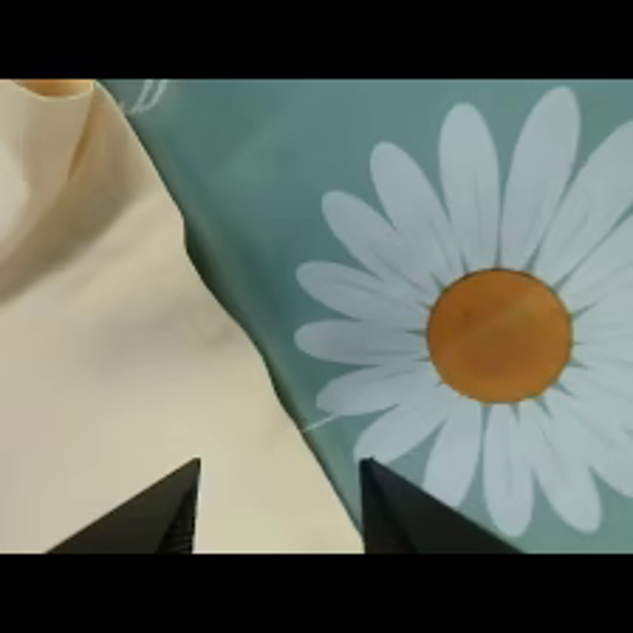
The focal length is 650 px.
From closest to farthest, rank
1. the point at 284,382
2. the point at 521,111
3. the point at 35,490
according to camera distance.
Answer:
the point at 521,111
the point at 284,382
the point at 35,490

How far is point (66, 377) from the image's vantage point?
260mm

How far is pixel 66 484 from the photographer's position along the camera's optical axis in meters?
0.282

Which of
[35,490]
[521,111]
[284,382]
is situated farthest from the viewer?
[35,490]

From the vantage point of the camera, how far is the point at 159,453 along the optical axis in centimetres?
25.0

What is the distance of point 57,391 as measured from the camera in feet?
0.869

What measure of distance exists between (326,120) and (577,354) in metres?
0.092

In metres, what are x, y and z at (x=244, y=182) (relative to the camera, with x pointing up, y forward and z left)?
(0.051, 0.195, 0.009)

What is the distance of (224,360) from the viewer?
0.725ft

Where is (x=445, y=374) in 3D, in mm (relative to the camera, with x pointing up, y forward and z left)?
(-6, 186, -49)

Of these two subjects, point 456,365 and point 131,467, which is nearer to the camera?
point 456,365

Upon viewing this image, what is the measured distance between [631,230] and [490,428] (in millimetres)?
64

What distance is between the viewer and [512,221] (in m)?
0.165

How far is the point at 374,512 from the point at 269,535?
0.070 meters

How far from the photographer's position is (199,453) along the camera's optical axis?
24.0 cm

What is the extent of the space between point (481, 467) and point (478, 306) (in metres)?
0.049

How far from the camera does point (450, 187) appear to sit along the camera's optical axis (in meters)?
0.169

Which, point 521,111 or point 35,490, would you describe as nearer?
point 521,111

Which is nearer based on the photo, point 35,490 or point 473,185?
point 473,185

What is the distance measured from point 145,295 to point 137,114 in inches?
2.35

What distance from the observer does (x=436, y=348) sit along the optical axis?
18.5 cm

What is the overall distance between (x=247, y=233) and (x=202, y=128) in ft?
0.111

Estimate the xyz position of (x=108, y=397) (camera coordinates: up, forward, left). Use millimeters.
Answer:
(-17, 253, 65)
